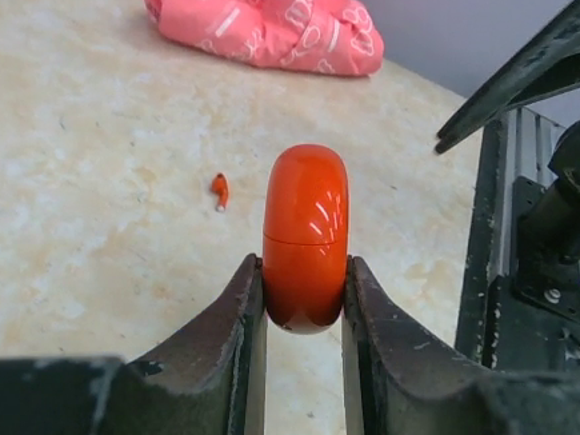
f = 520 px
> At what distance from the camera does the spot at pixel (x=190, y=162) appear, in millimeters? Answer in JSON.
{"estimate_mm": 447}
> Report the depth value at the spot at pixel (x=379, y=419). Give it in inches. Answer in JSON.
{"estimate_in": 2.8}
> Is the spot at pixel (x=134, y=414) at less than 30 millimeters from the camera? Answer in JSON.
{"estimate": false}
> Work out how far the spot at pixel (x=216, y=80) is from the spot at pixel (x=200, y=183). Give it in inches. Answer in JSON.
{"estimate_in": 6.5}
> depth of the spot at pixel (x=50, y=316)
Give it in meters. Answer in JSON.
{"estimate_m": 0.313}
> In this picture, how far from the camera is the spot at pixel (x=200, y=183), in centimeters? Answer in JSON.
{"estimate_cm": 43.4}
